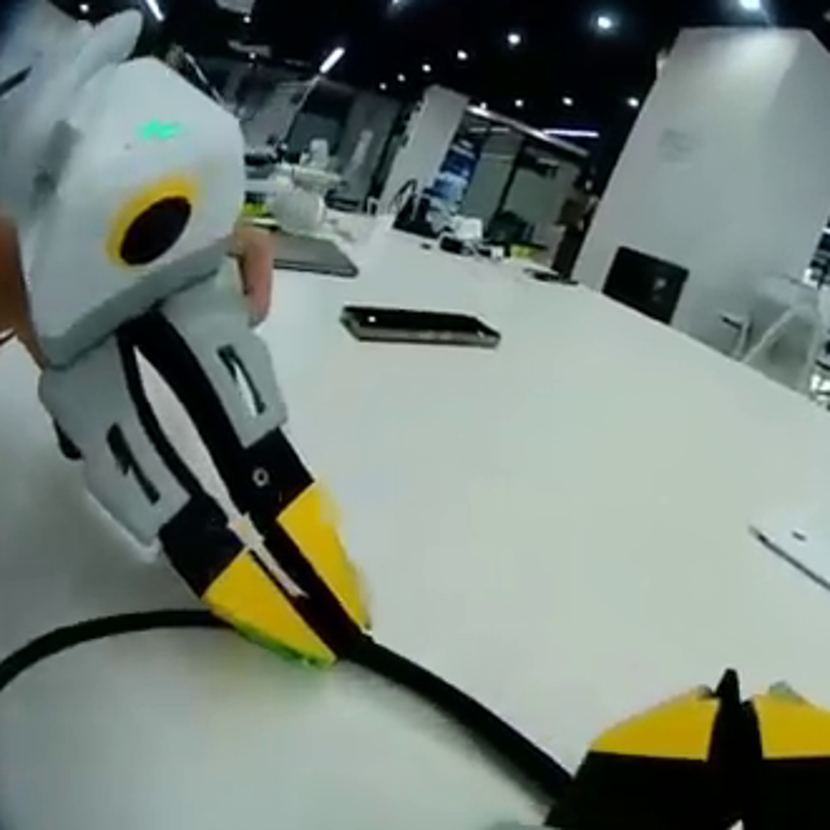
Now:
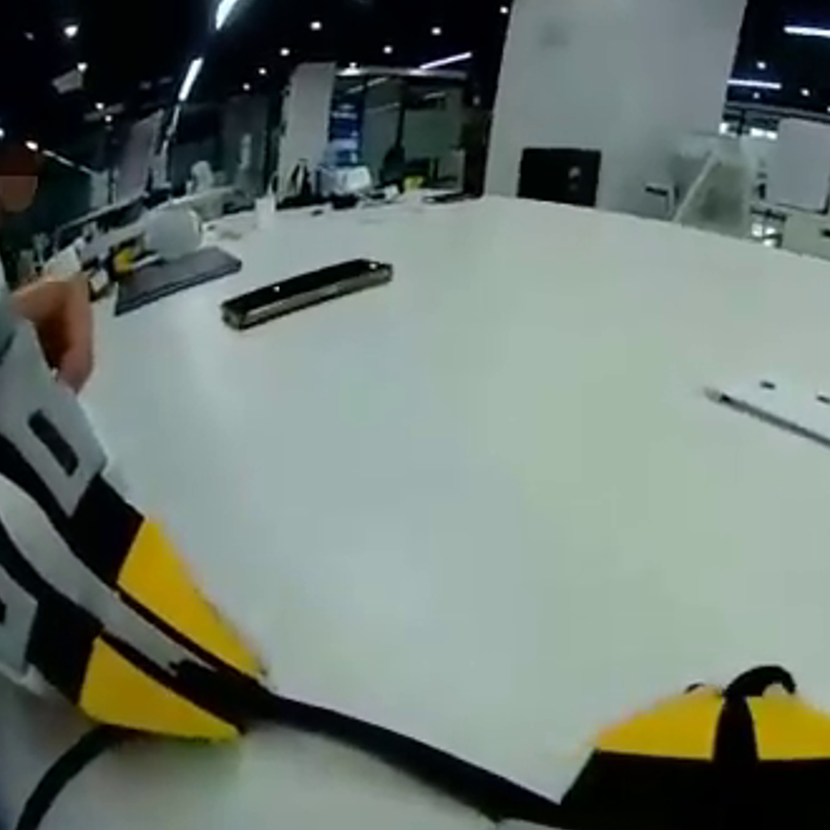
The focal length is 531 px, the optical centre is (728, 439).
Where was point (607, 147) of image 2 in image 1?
[695, 267]
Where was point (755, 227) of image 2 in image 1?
[815, 380]
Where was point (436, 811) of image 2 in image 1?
[492, 761]
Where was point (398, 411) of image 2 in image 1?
[497, 467]
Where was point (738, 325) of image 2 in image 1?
[782, 477]
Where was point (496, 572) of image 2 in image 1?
[567, 615]
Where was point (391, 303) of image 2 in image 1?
[488, 364]
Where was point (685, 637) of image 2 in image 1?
hidden
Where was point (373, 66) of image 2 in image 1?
[501, 114]
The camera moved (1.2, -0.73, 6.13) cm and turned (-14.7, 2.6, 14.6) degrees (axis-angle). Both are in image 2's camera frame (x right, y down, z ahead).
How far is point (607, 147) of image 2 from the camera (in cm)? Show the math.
Match in image 1: (695, 267)
Lens distortion: too large to triangulate
Estimated depth ≈ 228.0 cm
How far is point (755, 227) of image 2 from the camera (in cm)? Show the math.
Match in image 1: (815, 380)
Lens distortion: too large to triangulate
Estimated depth ≈ 223.1 cm
